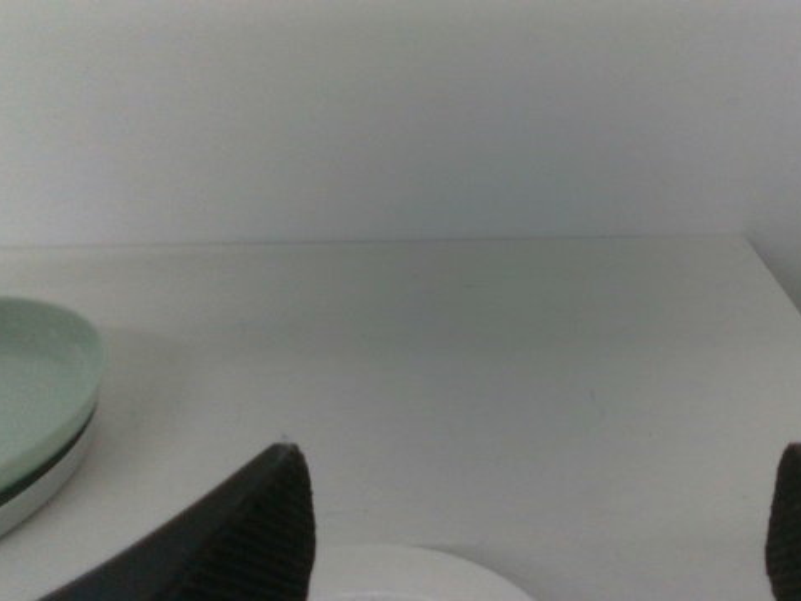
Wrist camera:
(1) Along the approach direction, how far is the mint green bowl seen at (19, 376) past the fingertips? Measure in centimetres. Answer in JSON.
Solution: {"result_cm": 30.6}
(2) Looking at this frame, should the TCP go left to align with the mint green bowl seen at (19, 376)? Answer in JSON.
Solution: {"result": true}
